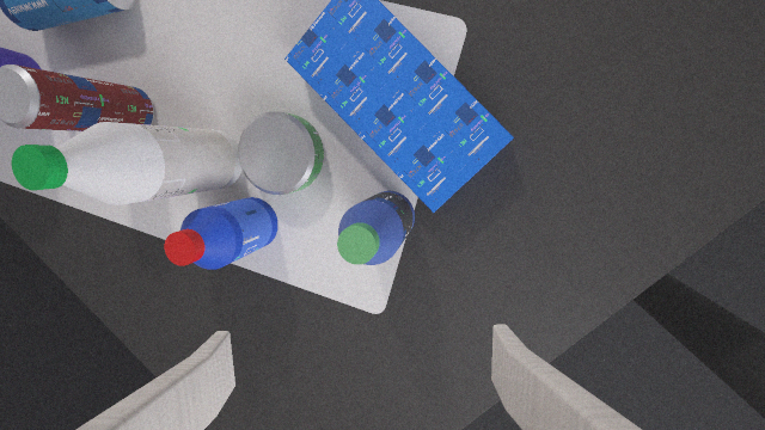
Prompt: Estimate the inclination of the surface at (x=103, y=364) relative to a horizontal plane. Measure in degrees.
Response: 90

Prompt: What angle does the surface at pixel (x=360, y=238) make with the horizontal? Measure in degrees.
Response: 0

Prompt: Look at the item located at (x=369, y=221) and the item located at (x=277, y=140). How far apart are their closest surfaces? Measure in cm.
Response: 6.1

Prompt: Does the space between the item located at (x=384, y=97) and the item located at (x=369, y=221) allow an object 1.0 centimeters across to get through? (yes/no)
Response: yes

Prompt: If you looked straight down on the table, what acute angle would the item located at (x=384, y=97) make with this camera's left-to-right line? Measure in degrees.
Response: 45

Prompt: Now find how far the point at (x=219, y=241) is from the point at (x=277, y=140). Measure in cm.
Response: 11.5

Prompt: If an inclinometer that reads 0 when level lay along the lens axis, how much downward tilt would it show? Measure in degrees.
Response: 75

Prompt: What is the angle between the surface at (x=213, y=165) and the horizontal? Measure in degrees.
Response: 90

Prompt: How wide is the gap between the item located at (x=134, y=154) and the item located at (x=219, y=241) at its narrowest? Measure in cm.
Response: 2.1

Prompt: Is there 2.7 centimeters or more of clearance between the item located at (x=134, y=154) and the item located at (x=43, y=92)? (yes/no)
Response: yes

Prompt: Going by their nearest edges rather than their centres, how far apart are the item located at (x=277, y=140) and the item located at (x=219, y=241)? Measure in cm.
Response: 2.0

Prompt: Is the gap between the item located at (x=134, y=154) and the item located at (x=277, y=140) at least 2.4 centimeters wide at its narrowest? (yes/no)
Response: no

